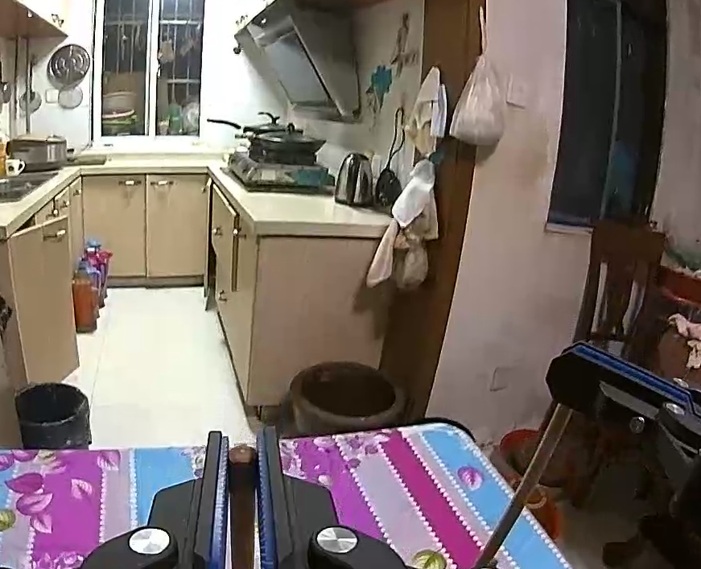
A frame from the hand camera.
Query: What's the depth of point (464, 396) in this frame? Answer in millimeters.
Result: 1744 mm
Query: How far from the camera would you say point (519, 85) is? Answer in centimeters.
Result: 140.0 cm
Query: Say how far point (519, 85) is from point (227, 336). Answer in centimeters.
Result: 167.5 cm
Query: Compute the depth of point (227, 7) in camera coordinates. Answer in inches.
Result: 116.6 in
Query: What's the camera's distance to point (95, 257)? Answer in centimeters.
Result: 250.7 cm
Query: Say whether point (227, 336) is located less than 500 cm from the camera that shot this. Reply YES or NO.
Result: YES
